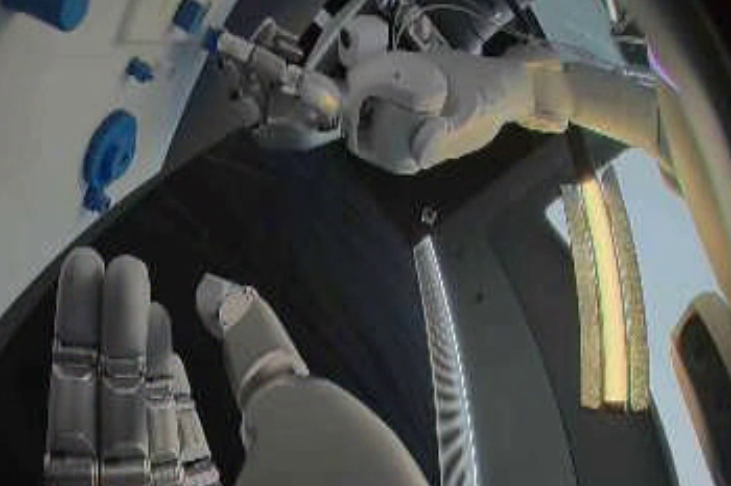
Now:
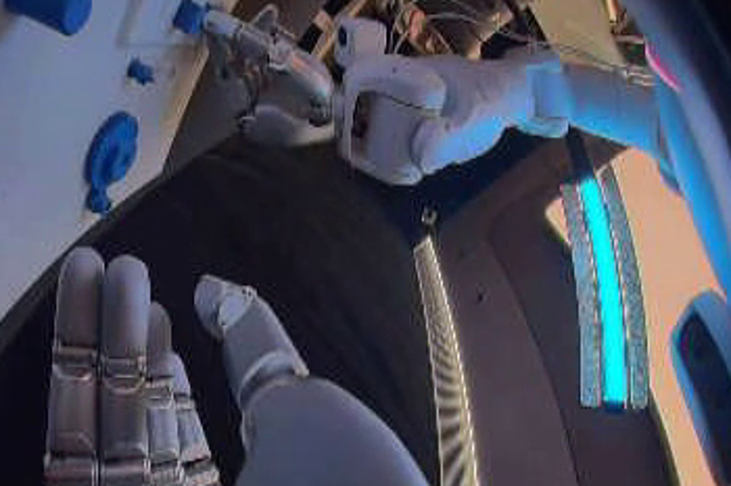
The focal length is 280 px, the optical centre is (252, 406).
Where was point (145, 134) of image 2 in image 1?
[144, 132]
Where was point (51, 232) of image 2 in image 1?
[49, 231]
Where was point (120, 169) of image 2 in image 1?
[118, 168]
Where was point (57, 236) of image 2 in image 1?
[55, 235]
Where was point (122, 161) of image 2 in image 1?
[121, 159]
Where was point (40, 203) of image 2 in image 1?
[38, 201]
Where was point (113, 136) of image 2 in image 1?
[112, 134]
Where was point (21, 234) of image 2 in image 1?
[19, 233]
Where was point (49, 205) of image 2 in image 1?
[47, 204]
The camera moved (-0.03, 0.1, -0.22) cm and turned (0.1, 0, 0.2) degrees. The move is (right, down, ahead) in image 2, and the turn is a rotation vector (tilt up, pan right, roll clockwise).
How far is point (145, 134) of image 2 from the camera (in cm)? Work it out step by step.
Match in image 1: (144, 132)
Lens distortion: too large to triangulate
Estimated depth: about 22.7 cm
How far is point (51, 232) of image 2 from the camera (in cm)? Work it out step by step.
Match in image 1: (49, 231)
Lens distortion: too large to triangulate
Estimated depth: about 18.0 cm
